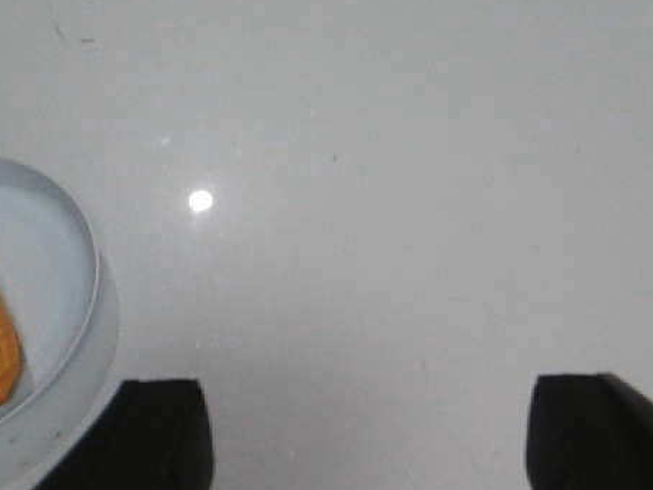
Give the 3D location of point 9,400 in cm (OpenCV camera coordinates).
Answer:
(-17.0, 8.3, 38.8)

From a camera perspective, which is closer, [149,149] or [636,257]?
[636,257]

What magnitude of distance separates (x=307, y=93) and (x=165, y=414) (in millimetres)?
405

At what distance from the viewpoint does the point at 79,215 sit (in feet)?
1.40

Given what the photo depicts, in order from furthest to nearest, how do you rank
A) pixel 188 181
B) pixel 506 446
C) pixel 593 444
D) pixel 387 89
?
pixel 387 89
pixel 188 181
pixel 506 446
pixel 593 444

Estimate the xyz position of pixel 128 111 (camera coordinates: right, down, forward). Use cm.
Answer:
(-13.2, -9.0, 47.8)

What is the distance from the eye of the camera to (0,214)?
44.0 centimetres

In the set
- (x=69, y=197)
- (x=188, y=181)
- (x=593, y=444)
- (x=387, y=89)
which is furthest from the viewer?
(x=387, y=89)

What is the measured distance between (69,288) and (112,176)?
79mm

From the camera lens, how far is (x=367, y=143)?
46.6 centimetres

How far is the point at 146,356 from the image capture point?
401mm

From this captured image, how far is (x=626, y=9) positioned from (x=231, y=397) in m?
0.40

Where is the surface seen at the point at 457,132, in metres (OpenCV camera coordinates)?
(0.088, -0.076, 0.471)

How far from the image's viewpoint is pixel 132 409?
0.10 metres

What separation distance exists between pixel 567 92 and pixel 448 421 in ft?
0.82

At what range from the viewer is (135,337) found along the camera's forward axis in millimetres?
405

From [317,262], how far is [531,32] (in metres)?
0.24

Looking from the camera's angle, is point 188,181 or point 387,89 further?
point 387,89

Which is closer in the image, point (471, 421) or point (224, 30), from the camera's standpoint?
point (471, 421)

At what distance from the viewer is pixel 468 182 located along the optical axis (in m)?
0.45

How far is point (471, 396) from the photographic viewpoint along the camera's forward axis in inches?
15.33

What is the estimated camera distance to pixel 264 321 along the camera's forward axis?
16.13 inches

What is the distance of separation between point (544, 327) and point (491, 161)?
117 mm
